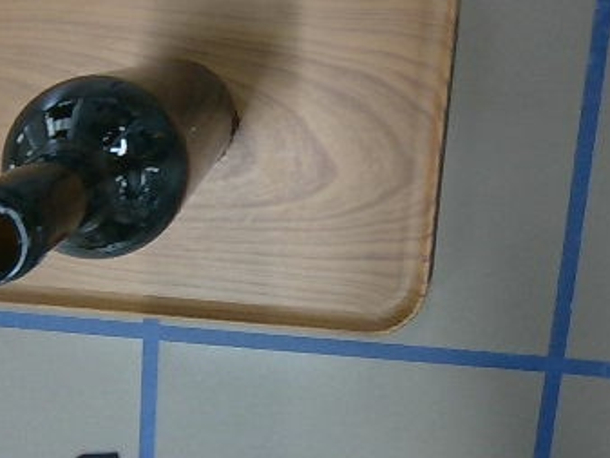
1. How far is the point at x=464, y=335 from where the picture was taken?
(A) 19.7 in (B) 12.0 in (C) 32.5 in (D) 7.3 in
(A) 19.7 in
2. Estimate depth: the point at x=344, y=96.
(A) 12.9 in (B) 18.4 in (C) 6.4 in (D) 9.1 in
(B) 18.4 in
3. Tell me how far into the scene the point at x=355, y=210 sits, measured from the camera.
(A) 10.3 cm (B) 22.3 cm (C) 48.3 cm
(C) 48.3 cm
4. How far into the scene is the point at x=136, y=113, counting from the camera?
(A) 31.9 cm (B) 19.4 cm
(A) 31.9 cm
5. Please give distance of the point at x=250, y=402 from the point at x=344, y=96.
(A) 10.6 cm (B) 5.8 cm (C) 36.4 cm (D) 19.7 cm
(D) 19.7 cm
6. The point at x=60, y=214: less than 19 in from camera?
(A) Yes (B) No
(A) Yes
